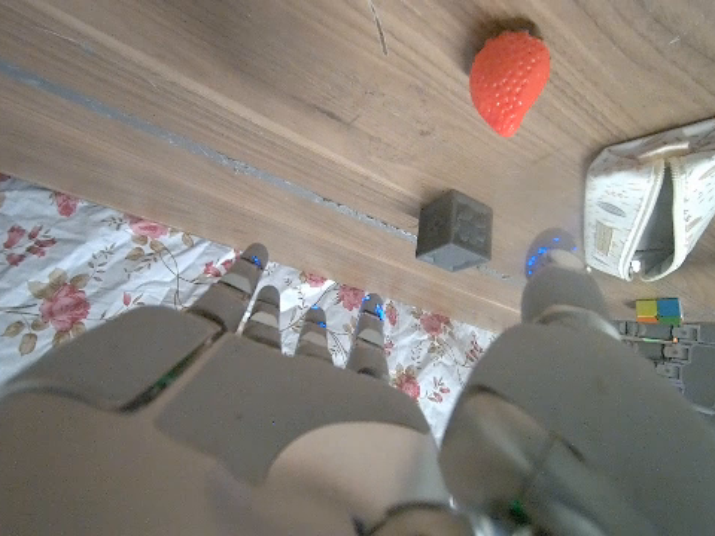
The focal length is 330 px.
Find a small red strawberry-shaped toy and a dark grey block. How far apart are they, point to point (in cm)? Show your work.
Small red strawberry-shaped toy: at (510, 81), depth: about 16.8 cm
Dark grey block: at (455, 230), depth: about 31.1 cm
Difference in the image plane: about 5.2 cm
Depth difference = 31.1 - 16.8 = 14.3 cm
Total distance = sqrt(difference in the image plane^2 + depth difference^2) = sqrt(5.2^2 + 14.3^2) = 15.2 cm
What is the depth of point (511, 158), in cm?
26.7
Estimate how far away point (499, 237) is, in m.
0.391
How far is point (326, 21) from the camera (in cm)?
19.0
